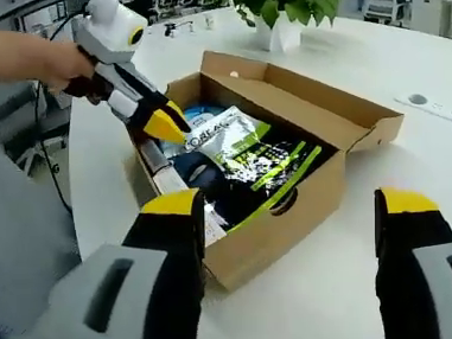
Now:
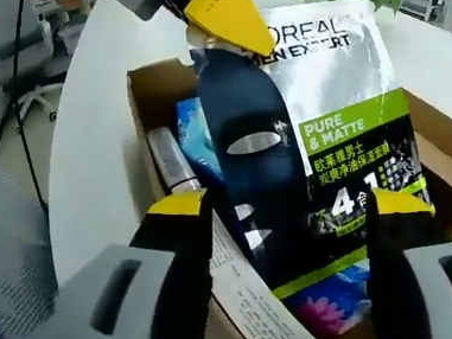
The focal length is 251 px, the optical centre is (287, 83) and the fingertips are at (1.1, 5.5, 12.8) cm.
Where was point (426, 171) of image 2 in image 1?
[309, 135]
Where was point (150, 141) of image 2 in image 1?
[140, 150]
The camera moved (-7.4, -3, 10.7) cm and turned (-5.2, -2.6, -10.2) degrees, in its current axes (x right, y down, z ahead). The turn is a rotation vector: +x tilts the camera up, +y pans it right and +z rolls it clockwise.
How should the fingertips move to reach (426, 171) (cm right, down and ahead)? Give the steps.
In image 1: (309, 135)
Lens distortion: too large to triangulate
Depth ≈ 14.7 cm
Right of the camera ≈ 9.6 cm
Down from the camera ≈ 6.1 cm
Offset = (right, down, depth) - fingertips = (9.6, 6.1, 14.7) - (1.1, 5.5, 12.8) = (8.5, 0.6, 1.9) cm
Would the fingertips close on that exact spot? no
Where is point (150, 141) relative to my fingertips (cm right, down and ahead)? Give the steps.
In image 1: (140, 150)
Lens distortion: large, but it mostly cancels out here
Corrected for the turn = (140, 150) rotated by (5.2, 2.6, 10.2) degrees = (150, 100)
Shift in y = 100 - 141 = -41 px
Pixels from centre = 100 - 83 = 17 px
Depth = (focal length · move down - pixels from centre · move ahead) / shift = (251 · (-3) - 17 · 10.7) / (-41) = (-753 - 181.9) / (-41) = -934.9 / (-41) = 22.8 cm
Right of the camera ≈ -14.4 cm
Down from the camera ≈ 6.1 cm
Offset = (right, down, depth) - fingertips = (-14.4, 6.1, 22.8) - (1.1, 5.5, 12.8) = (-15.5, 0.6, 10.0) cm
Would the fingertips close on that exact spot? no
